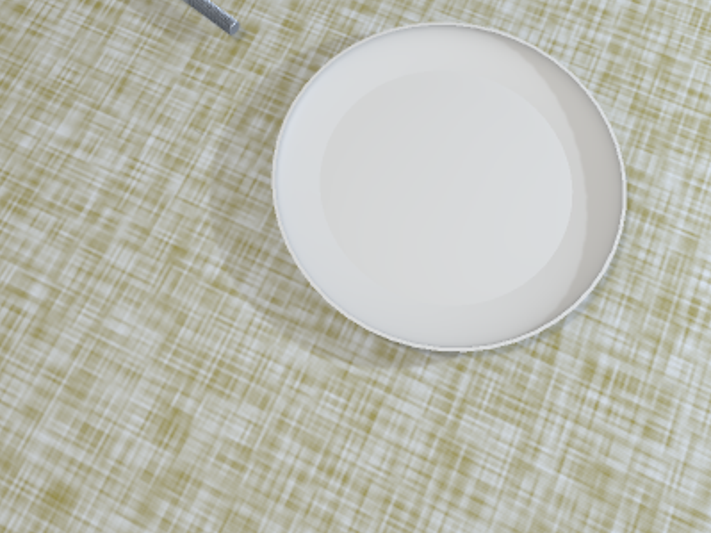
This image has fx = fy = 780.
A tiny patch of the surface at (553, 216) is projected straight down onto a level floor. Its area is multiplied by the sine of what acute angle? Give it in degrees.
90
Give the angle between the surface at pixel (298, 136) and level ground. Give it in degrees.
25
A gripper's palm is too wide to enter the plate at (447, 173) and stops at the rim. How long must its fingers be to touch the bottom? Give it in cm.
1
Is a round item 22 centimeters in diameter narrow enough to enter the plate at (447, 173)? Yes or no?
No.
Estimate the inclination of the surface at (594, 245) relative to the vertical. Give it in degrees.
66
